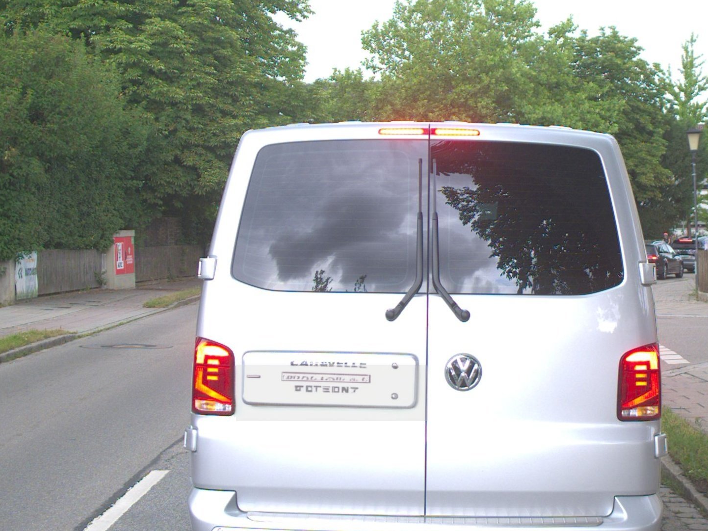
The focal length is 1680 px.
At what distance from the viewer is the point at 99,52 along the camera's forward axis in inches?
1603

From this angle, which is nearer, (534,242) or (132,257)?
(534,242)

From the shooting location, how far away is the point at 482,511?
238 inches

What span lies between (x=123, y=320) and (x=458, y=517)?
24378mm

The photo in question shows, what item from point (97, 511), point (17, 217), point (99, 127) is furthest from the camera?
point (99, 127)

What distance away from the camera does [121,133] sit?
134ft

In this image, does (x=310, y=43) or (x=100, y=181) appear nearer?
(x=100, y=181)

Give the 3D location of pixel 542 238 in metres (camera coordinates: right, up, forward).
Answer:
(0.69, 0.10, 6.18)

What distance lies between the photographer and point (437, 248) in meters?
6.16

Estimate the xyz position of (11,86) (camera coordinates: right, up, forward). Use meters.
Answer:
(-6.84, 3.55, 33.70)

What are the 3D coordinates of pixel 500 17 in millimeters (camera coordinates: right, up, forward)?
(6877, 11550, 78868)

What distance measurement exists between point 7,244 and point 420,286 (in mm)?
28880

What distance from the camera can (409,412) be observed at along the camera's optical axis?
20.0 ft

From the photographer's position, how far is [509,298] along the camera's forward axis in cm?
608

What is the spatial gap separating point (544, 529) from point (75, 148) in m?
29.5

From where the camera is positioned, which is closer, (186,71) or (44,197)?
(44,197)

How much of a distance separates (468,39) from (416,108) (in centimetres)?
410

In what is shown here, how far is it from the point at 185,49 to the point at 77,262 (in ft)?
27.8

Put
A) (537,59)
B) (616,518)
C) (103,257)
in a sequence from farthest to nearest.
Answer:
1. (537,59)
2. (103,257)
3. (616,518)

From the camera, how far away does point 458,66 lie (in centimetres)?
7960

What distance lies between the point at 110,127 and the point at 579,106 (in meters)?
44.4

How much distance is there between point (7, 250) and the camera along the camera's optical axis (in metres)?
34.1

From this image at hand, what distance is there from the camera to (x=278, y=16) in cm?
4953
